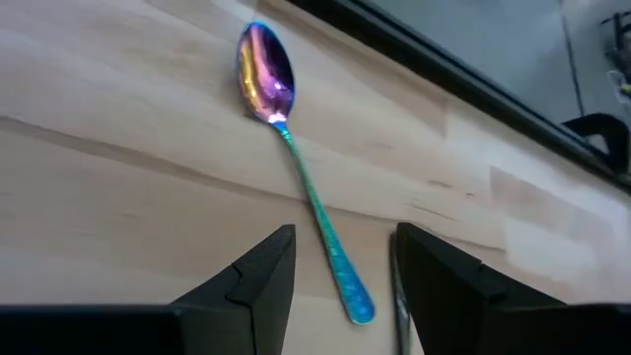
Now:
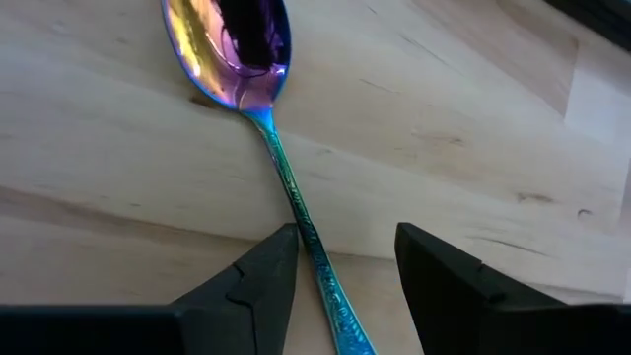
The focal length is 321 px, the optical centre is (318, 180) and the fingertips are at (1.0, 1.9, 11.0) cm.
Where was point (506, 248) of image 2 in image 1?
[429, 213]
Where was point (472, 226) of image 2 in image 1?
[406, 197]
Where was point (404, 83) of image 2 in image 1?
[354, 113]
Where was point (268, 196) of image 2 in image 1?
[286, 170]
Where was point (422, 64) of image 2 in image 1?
[362, 104]
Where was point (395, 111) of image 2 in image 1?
[352, 128]
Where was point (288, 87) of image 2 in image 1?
[294, 110]
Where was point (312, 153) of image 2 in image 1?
[310, 148]
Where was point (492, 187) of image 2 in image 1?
[413, 176]
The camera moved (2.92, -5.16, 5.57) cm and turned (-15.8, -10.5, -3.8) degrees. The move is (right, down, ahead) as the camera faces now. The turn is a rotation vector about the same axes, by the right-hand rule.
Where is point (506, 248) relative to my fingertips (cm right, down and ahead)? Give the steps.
In image 1: (429, 213)
Lens distortion: small
With the camera's turn undone = (429, 213) rotated by (15.8, 10.5, 3.8) degrees = (502, 133)
Disparity in y = 133 - 248 = -115 px
Pixels from centre = 133 - 180 = -47 px
Depth = (focal length · move down - pixels from centre · move ahead) / disparity = (321 · (-5.16) - (-47) · 5.57) / (-115) = (-1656.36 - (-261.79)) / (-115) = -1394.57 / (-115) = 12.1 cm
Right of the camera = (x - centre x) · depth / focal length = (506 - 318) · 12.1 / 321 = 7.1 cm
Down from the camera = (y - centre y) · depth / focal length = (248 - 180) · 12.1 / 321 = 2.6 cm
From the fingertips = (right, down, depth) - fingertips = (7.1, 2.6, 12.1) - (1.0, 1.9, 11.0) = (6.1, 0.7, 1.1) cm
Would the fingertips close on that exact spot? no
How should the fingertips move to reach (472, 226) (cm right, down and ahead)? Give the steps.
In image 1: (406, 197)
Lens distortion: small
With the camera's turn undone = (406, 197) rotated by (15.8, 10.5, 3.8) degrees = (478, 114)
Disparity in y = 114 - 226 = -112 px
Pixels from centre = 114 - 180 = -66 px
Depth = (focal length · move down - pixels from centre · move ahead) / disparity = (321 · (-5.16) - (-66) · 5.57) / (-112) = (-1656.36 - (-367.62)) / (-112) = -1288.74 / (-112) = 11.5 cm
Right of the camera = (x - centre x) · depth / focal length = (472 - 318) · 11.5 / 321 = 5.5 cm
Down from the camera = (y - centre y) · depth / focal length = (226 - 180) · 11.5 / 321 = 1.6 cm
From the fingertips = (right, down, depth) - fingertips = (5.5, 1.6, 11.5) - (1.0, 1.9, 11.0) = (4.5, -0.3, 0.5) cm
Would the fingertips close on that exact spot? maybe
